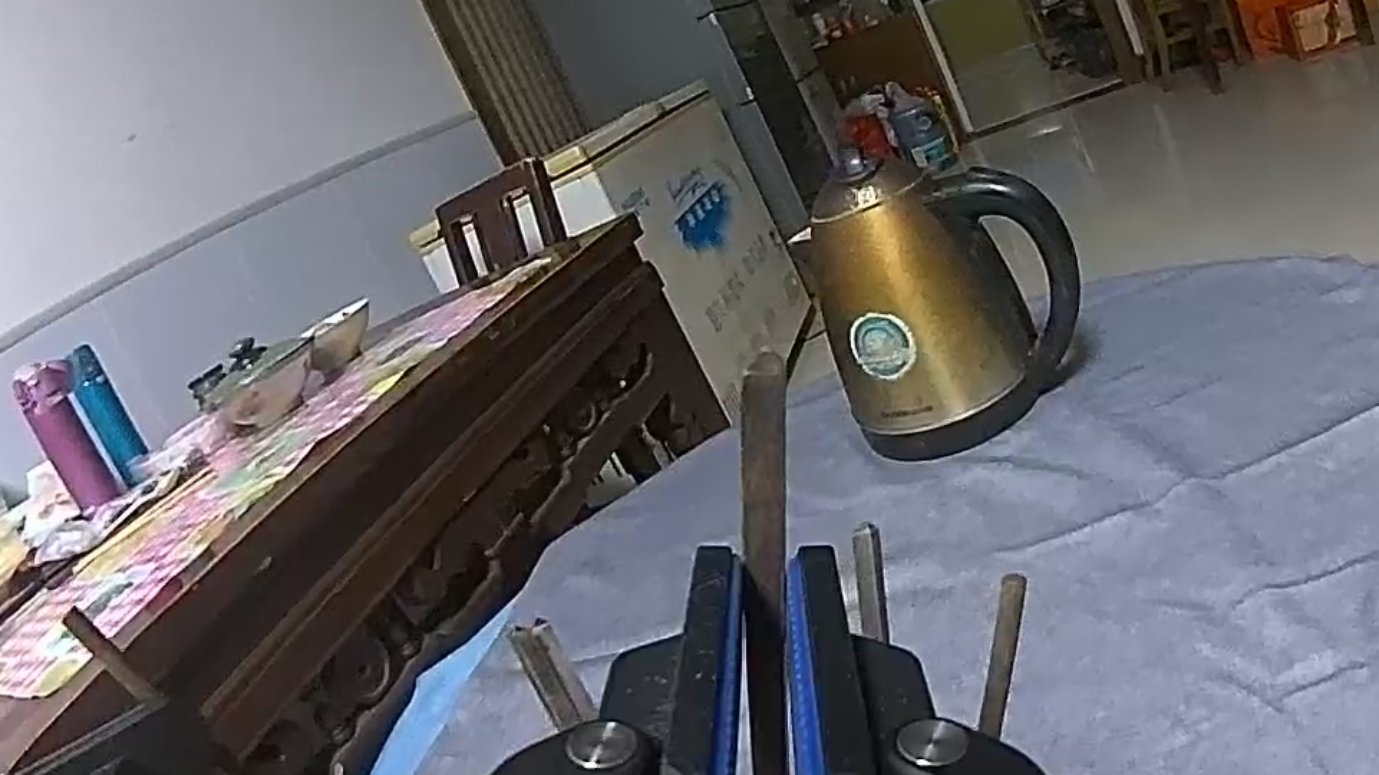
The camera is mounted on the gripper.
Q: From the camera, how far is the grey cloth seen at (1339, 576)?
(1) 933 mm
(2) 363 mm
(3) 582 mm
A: 2
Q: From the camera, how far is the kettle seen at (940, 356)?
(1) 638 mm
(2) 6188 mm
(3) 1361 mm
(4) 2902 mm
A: 1
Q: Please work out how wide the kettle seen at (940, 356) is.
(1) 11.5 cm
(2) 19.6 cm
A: 2
